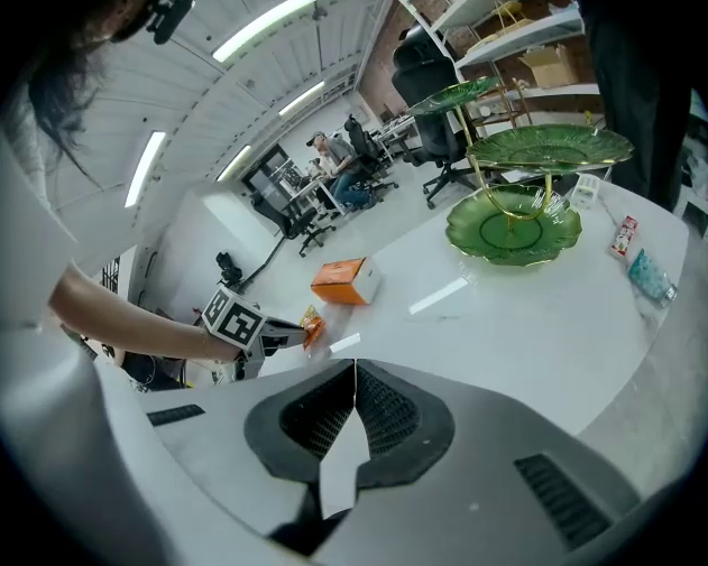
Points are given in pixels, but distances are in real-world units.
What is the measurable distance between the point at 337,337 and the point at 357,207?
2553mm

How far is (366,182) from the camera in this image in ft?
7.23

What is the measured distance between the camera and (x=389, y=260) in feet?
1.37

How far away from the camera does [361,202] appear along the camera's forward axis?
2.22 meters

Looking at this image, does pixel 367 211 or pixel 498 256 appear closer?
pixel 498 256

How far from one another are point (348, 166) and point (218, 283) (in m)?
4.48

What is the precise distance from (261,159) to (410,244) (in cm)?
597.2

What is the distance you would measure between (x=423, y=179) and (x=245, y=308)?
230.4 centimetres

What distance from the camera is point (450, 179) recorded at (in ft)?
3.88

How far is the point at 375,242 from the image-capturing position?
1.50 meters

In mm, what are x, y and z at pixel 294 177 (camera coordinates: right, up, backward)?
(-961, 1684, -2375)

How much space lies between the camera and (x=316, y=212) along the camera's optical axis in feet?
7.55

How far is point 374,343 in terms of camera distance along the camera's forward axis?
0.29m

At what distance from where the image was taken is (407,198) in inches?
67.26

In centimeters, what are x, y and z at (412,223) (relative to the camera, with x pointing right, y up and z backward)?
(48.5, 49.4, -132.2)

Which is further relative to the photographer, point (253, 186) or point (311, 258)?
point (253, 186)

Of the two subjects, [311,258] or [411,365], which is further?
[311,258]

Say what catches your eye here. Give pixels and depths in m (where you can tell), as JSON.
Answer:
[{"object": "green tiered glass stand", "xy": [515, 220]}, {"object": "packet", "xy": [313, 328], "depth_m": 0.363}]
